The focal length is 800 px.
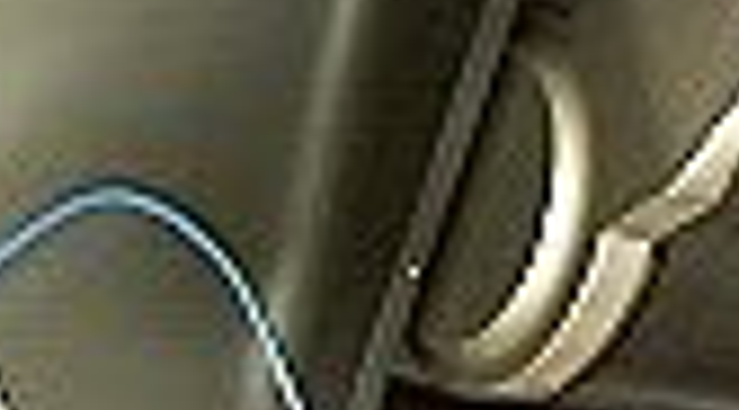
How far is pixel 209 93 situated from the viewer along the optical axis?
259 millimetres

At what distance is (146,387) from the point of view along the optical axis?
0.864 feet

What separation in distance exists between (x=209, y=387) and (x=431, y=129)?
0.12 meters

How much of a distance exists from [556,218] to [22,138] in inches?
6.32

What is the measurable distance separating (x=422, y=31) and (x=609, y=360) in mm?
119

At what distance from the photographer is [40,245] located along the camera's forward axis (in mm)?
243

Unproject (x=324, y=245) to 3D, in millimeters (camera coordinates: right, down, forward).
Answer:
(-16, 14, 276)

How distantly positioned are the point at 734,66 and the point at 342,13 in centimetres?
12.4

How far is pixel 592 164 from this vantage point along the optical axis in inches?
8.87

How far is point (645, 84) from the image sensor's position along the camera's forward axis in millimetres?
219

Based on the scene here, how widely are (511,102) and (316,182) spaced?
0.230ft

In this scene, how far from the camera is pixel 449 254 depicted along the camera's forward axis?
0.27m

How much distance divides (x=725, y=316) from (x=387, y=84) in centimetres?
12.6

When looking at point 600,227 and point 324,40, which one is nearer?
point 600,227

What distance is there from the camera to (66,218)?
245 millimetres

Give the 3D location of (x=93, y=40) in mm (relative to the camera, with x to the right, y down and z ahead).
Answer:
(-86, -51, 244)

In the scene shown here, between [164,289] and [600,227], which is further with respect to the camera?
[164,289]

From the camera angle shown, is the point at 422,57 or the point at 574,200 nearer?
the point at 574,200

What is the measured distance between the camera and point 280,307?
0.907 ft

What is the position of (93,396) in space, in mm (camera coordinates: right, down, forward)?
(-92, 64, 257)

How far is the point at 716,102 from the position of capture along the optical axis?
20.0 centimetres
